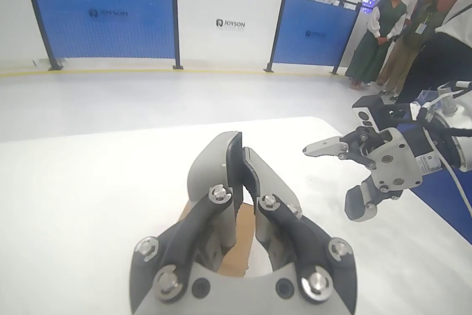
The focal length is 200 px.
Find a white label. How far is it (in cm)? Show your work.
Location: (428, 162)
Edge pixels: (419, 166), (439, 159)
Span in pixels = √((439 − 419)² + (166 − 159)²) = 21 px
Real span ≈ 2.1 cm
Depth = focal length × real span ÷ span in pixels = 200 × 2.1 ÷ 21 = 20.0 cm
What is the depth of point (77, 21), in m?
2.128
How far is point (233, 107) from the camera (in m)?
2.146
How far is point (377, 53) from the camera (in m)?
2.826
